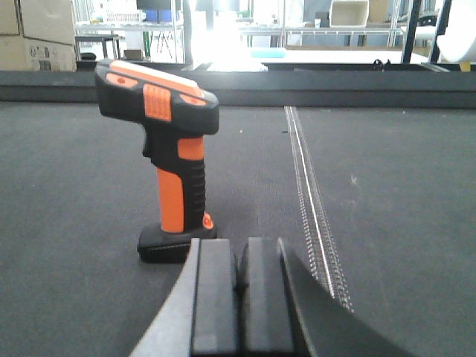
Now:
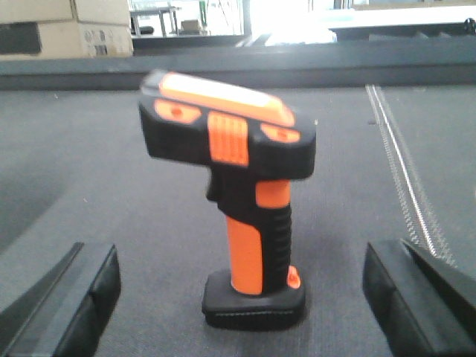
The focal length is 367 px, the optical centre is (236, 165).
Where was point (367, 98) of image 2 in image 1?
[284, 115]
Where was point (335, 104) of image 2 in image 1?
[258, 118]
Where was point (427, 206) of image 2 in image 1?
[316, 185]
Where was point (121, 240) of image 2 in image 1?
[68, 212]
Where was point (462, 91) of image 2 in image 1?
[358, 112]
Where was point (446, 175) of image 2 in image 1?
[334, 166]
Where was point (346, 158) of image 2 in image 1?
[262, 155]
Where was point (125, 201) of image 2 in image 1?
[70, 185]
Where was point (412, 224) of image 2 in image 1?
[302, 197]
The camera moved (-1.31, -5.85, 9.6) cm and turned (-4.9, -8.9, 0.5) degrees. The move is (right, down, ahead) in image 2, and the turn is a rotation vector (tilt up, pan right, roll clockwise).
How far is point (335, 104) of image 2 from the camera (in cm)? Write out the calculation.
Match in image 1: (258, 118)
Lens distortion: small
Corrected for the turn = (258, 118) rotated by (4.9, 8.9, -0.5) degrees = (316, 84)
Shift in y = 84 - 104 = -20 px
Pixels from centre = 84 - 165 = -81 px
Depth = (focal length * move down - pixels from centre * move ahead) / shift = (367 * (-5.85) - (-81) * 9.6) / (-20) = (-2146.95 - (-777.6)) / (-20) = -1369.35 / (-20) = 68.5 cm
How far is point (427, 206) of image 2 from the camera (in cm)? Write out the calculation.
Match in image 1: (316, 185)
Lens distortion: small
Corrected for the turn = (316, 185) rotated by (4.9, 8.9, -0.5) degrees = (378, 153)
Shift in y = 153 - 206 = -53 px
Pixels from centre = 153 - 165 = -12 px
Depth = (focal length * move down - pixels from centre * move ahead) / shift = (367 * (-5.85) - (-12) * 9.6) / (-53) = (-2146.95 - (-115.2)) / (-53) = -2031.75 / (-53) = 38.3 cm
